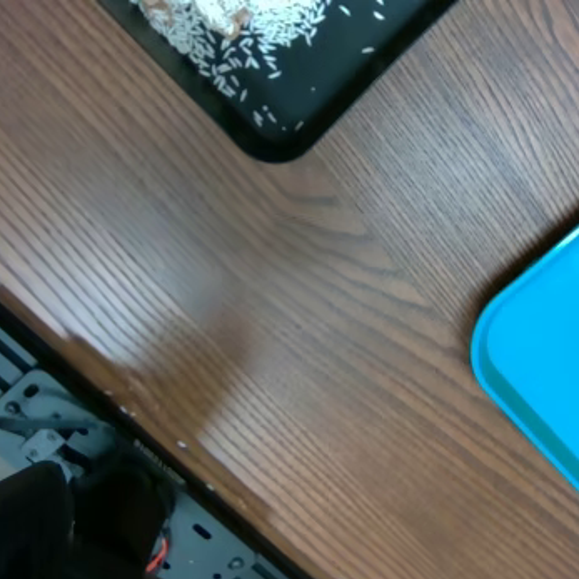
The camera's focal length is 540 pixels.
Prompt: How far vertically does the black tray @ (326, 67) sit from the gripper's forward line, in the gripper's own frame, in m? Format: JSON Count up as positive.
Response: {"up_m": 0.057}

Prompt: From the fingertips, how far forward (along the gripper axis) is the black tray, in m? Format: JSON
Response: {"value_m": 0.252}

